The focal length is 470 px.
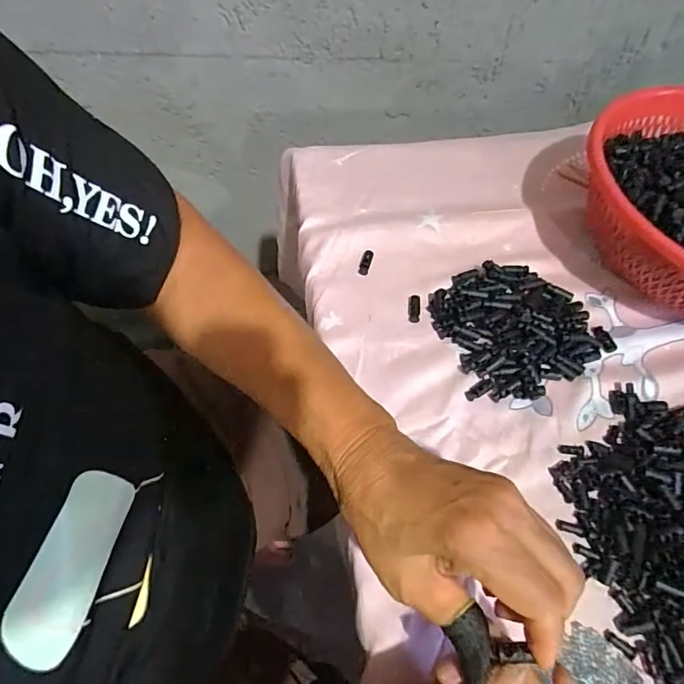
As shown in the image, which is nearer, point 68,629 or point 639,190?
point 68,629

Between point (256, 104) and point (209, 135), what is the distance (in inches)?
4.02

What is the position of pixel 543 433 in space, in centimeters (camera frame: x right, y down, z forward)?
(15.7, 7.1, 36.2)

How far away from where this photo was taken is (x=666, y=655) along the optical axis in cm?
28.6

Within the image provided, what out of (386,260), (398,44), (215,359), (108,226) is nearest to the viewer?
(108,226)

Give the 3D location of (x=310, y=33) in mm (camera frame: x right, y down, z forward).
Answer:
(-44, -440, 663)

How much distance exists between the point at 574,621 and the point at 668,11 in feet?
2.772

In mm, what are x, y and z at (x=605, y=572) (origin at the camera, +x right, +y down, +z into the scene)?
(174, 152, 308)

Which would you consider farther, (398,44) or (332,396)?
(398,44)

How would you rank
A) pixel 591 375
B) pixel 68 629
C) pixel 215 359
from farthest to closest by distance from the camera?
pixel 591 375 > pixel 215 359 > pixel 68 629

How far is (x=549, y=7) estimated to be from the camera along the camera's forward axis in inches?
26.81

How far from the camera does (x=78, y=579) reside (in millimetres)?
203

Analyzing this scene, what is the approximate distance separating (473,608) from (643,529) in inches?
6.28

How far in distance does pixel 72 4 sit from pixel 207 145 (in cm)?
25.2

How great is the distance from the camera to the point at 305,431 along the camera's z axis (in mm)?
267

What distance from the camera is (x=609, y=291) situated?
43.8cm

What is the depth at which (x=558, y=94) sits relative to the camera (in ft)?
2.606

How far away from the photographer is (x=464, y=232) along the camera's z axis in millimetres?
460

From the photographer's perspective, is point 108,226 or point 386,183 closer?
point 108,226

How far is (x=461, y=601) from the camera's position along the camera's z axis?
0.229 m

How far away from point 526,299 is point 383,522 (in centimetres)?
26.1

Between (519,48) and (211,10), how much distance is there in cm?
46.0

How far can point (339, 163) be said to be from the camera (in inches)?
19.95
